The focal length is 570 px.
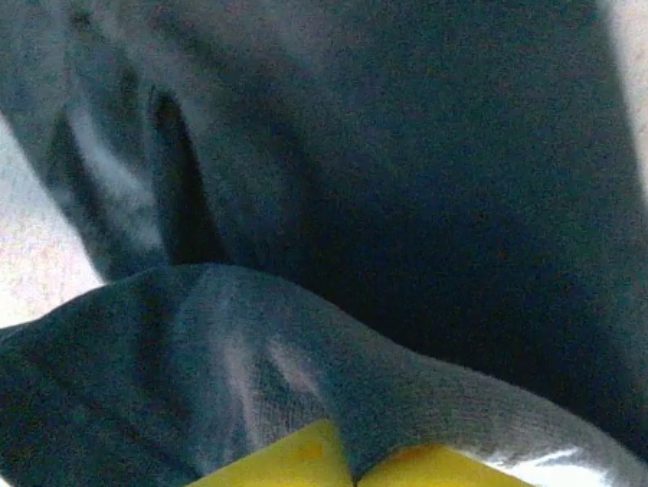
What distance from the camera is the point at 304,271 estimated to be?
0.668 ft

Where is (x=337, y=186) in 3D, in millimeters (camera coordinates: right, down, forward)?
(5, -18, 181)

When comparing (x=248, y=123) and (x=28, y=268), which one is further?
(x=28, y=268)

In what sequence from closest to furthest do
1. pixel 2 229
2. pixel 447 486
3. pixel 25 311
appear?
pixel 447 486
pixel 2 229
pixel 25 311

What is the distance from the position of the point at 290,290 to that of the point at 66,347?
0.070 metres

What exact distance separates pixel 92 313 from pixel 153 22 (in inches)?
3.76

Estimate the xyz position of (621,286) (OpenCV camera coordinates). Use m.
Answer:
(0.081, 0.012, 0.150)

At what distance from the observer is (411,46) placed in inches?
5.79

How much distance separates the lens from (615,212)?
141 millimetres

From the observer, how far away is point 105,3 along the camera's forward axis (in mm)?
188

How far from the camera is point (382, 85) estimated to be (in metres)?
0.157

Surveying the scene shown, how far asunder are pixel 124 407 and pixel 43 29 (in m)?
0.146

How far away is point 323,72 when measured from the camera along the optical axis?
0.164 meters

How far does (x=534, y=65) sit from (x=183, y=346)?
0.413 feet

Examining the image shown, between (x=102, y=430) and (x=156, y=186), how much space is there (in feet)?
0.301

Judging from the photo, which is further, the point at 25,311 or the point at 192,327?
the point at 25,311

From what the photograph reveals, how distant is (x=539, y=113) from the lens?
0.139m

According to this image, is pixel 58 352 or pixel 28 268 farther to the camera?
pixel 28 268

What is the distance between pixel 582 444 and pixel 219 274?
0.114 m

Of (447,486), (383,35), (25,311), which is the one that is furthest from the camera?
(25,311)

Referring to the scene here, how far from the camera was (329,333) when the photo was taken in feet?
0.426

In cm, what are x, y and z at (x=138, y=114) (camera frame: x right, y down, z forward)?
(-6.7, -4.7, 20.7)

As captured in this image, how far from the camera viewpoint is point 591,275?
0.153 meters
